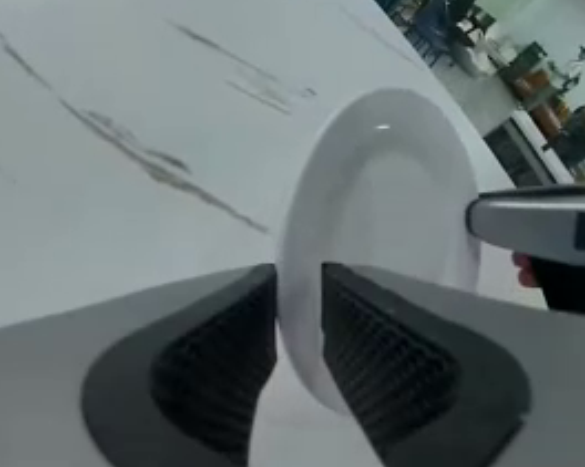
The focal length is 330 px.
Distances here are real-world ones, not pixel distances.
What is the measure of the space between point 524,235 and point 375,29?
1.190 ft

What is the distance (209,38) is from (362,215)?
0.183 m

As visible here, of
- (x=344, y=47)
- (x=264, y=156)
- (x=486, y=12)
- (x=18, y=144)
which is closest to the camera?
(x=18, y=144)

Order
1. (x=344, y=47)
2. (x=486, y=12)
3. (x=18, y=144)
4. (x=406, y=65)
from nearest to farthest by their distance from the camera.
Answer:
(x=18, y=144), (x=344, y=47), (x=406, y=65), (x=486, y=12)

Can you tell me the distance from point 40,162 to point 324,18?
32.7cm

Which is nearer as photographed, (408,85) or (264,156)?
(264,156)

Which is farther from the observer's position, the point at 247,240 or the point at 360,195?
the point at 247,240

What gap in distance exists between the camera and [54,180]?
136mm

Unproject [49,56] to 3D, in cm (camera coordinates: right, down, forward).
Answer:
(-14.0, -8.8, 14.5)

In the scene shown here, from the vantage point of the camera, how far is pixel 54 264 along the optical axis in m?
0.128

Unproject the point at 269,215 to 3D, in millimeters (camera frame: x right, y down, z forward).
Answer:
(-13, -10, 194)

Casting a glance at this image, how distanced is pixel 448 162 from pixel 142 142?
15.5cm

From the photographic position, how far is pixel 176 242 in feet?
0.527

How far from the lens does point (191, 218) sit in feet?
0.555

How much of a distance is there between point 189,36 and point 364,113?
0.165m

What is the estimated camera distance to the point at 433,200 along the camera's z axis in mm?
150

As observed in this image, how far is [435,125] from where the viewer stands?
0.136 metres

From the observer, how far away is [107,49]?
0.548 feet

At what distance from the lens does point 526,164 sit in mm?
1876

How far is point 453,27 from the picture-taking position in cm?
357.3

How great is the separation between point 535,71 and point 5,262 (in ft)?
20.969

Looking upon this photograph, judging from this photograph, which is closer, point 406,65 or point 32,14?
point 32,14

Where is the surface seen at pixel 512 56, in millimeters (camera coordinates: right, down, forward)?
(3866, -2736, 4514)
